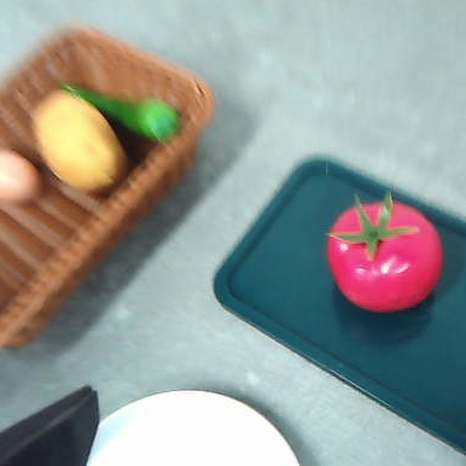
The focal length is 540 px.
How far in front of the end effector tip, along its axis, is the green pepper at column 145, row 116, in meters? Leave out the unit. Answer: 0.348
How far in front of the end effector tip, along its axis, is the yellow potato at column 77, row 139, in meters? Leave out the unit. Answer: 0.350
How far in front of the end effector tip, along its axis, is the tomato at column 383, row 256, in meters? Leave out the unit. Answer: 0.237
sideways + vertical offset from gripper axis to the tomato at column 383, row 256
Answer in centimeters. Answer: right: 6.0 / down: 5.0
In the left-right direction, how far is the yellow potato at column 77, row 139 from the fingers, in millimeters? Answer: left: 174
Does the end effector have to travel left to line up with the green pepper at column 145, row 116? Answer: yep
